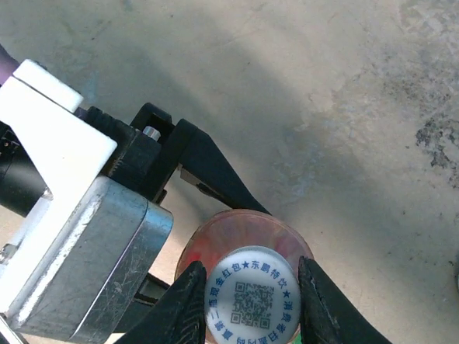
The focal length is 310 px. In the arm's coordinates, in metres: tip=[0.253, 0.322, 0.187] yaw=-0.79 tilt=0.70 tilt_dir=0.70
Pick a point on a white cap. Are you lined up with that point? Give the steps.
White cap: pixel (251, 297)
Going straight down, the gripper lands at: (253, 275)
Gap right in the picture ≈ -0.001 m
Gap up in the picture ≈ -0.006 m
Picture right, in the arm's axes = (cos(yaw), sin(yaw)) = (cos(-0.79), sin(-0.79)) = (0.704, -0.710)
Picture up, in the arm's axes = (-sin(yaw), cos(yaw)) = (0.710, 0.704)
Move = gap right * picture right + gap up * picture up = -0.001 * (0.704, -0.710) + (-0.006) * (0.710, 0.704) = (-0.005, -0.004) m
Target = tip + move = (0.253, 0.322) + (-0.005, -0.004) = (0.248, 0.318) m
Length of the move = sqrt((-0.005)^2 + (-0.004)^2) = 0.006 m
Lined up (within 0.02 m)? 0.006 < 0.02, so yes
